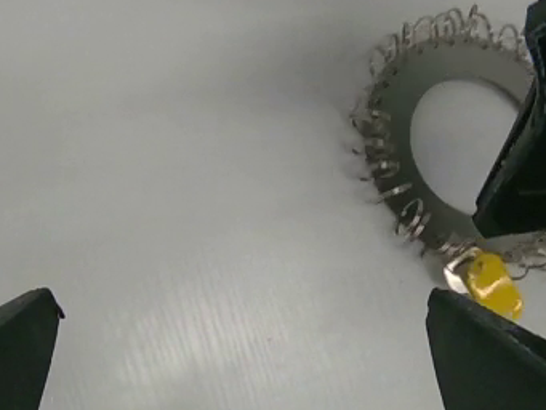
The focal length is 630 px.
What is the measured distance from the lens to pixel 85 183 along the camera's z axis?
0.990 feet

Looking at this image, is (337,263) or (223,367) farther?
(337,263)

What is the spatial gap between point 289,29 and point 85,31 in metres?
0.111

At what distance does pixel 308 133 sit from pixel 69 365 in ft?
0.558

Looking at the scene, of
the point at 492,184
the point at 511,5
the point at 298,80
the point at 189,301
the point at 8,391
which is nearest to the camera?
the point at 8,391

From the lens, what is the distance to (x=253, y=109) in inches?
13.30

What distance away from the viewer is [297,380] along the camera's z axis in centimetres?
30.6

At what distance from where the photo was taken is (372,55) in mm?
369

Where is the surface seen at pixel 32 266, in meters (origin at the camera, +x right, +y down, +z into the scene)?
(-0.111, 0.028, 0.285)

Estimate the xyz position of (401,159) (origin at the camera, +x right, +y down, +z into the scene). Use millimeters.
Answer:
(71, -25, 354)

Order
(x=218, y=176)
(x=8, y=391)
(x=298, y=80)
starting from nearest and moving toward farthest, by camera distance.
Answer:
(x=8, y=391), (x=218, y=176), (x=298, y=80)

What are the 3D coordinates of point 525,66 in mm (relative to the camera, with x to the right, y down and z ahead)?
(156, -86, 397)

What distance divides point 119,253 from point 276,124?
109 mm

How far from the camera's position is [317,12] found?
0.366 m

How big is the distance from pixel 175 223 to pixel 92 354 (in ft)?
0.242

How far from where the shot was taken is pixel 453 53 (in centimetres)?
38.4

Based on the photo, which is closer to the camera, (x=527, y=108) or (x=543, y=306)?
(x=527, y=108)

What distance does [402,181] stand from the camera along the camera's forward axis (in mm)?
351

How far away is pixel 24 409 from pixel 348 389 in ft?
0.700

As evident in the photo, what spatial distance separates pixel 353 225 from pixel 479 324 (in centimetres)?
21.9

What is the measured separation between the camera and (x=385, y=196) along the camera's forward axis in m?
0.346

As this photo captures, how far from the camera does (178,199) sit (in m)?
0.313

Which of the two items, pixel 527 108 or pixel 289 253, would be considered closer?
pixel 527 108
